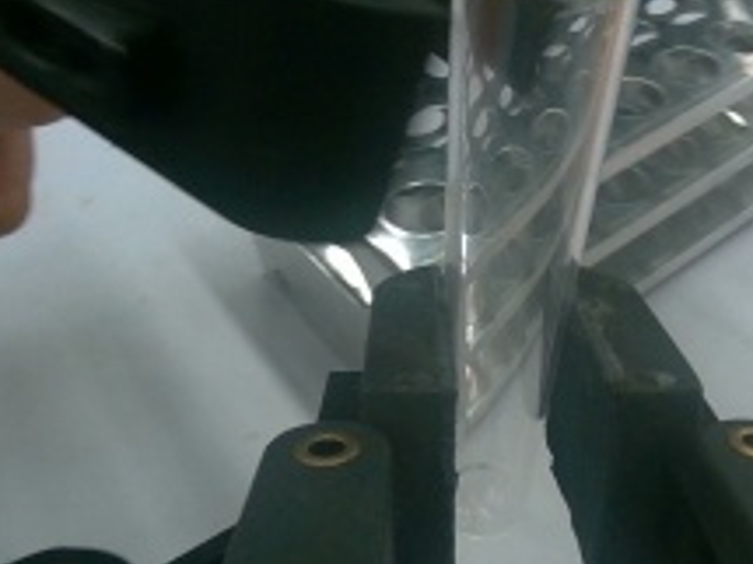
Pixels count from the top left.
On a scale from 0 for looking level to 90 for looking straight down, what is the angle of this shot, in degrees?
45
